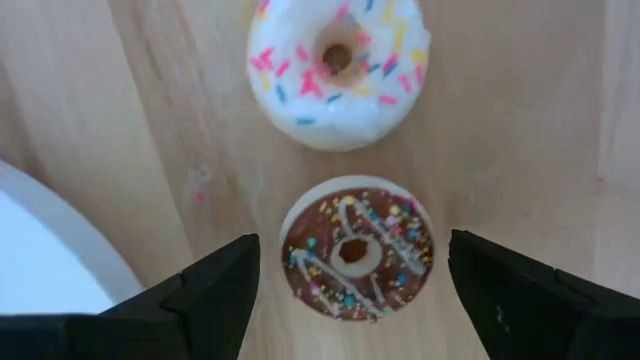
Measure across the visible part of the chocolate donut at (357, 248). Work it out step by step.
Real size ≈ 4.4 cm
Edge pixels: (282, 248), (433, 248)
Size in pixels = 433 − 282 = 151 px
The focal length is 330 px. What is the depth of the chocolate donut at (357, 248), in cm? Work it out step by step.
Distance from the camera = focal length × real size / size in pixels = 330 × 4.4 / 151 = 9.6 cm
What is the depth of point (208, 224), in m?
0.11
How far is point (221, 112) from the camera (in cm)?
10.2
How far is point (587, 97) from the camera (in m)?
0.10
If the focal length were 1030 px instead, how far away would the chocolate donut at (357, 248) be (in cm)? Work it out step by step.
Distance from the camera = focal length × real size / size in pixels = 1030 × 4.4 / 151 = 30.0 cm
